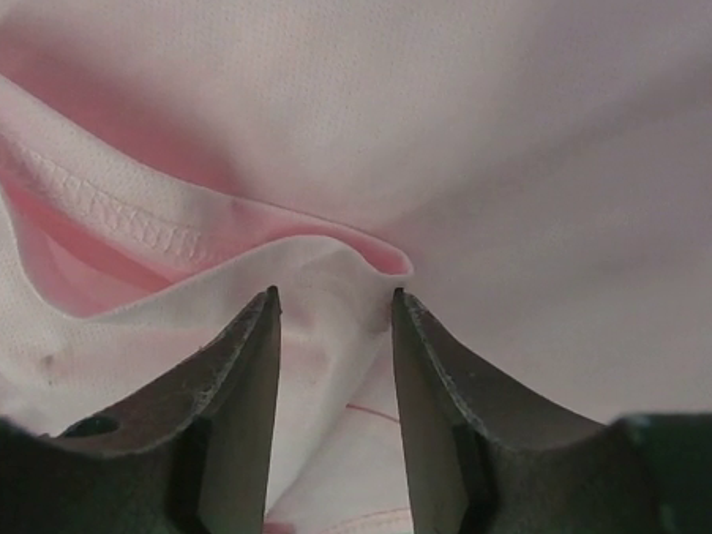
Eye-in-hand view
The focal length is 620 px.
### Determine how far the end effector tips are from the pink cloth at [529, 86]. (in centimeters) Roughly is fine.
7

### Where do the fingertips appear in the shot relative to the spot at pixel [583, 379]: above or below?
above

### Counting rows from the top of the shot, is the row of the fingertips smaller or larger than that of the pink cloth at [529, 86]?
larger

